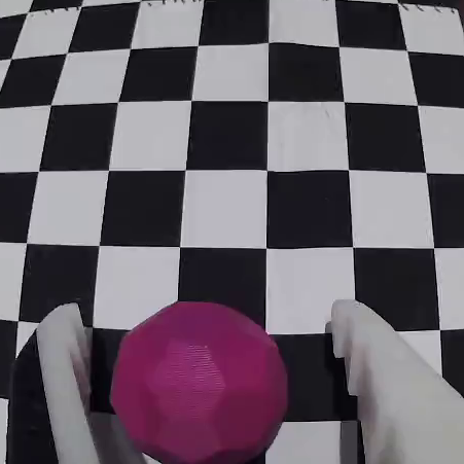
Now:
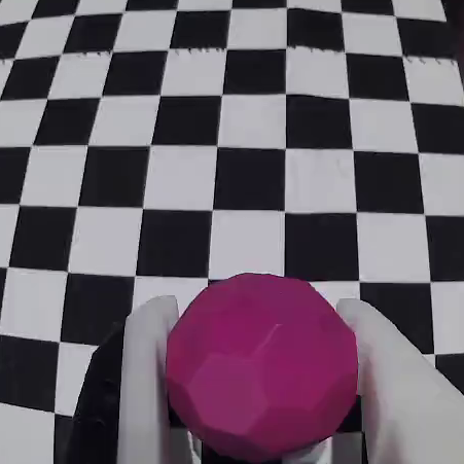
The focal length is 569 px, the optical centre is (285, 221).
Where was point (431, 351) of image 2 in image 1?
[436, 327]
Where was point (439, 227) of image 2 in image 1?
[443, 186]
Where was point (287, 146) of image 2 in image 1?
[270, 99]
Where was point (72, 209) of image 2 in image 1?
[33, 174]
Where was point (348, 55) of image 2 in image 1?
[337, 1]
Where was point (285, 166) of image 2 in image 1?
[268, 120]
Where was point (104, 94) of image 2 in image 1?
[70, 50]
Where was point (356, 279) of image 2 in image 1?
[349, 244]
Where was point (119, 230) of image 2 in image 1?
[83, 195]
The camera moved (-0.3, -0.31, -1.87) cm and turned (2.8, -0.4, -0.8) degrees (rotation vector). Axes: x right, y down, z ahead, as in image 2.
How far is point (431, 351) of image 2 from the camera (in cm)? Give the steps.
Same point in image 1: (436, 327)
Lens distortion: too large to triangulate
Depth ≈ 14.3 cm
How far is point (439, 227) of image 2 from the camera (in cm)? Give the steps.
Same point in image 1: (443, 186)
Lens distortion: too large to triangulate
Depth ≈ 15.8 cm
